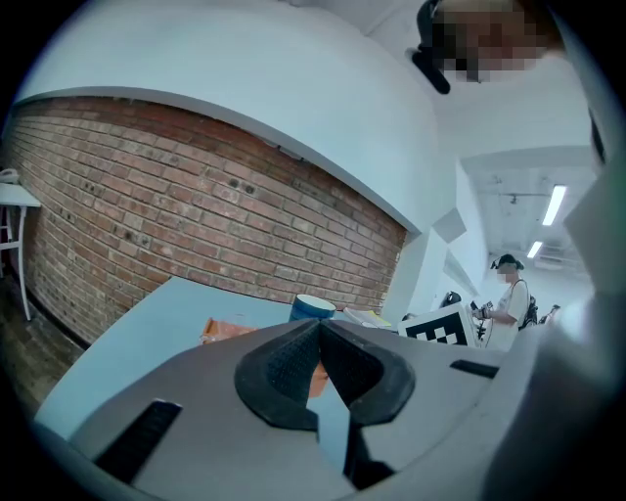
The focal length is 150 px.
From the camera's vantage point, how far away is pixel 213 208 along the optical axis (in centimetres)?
50.1

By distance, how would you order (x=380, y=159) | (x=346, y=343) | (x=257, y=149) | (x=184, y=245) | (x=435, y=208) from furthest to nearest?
(x=435, y=208), (x=380, y=159), (x=257, y=149), (x=184, y=245), (x=346, y=343)

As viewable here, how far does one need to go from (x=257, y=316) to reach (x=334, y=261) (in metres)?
0.450

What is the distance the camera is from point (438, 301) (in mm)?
1546

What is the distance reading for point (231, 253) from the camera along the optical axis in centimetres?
55.1

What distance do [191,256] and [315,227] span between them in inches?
21.73

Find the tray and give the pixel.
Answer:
(220, 331)

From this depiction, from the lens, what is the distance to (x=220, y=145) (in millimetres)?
469

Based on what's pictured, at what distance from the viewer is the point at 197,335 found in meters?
0.265

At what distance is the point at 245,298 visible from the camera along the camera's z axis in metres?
0.564

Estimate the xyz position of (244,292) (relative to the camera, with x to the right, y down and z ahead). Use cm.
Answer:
(-31.2, 18.5, 58.8)

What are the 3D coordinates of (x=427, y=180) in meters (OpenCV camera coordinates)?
(0.815, -0.504, 0.870)

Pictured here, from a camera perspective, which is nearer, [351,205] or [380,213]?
[351,205]

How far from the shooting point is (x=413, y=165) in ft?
2.556

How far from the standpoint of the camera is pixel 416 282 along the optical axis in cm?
84.5

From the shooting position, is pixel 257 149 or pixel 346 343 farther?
pixel 257 149

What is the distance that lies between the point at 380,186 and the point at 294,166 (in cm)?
42.9

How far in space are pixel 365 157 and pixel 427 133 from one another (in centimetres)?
92.7
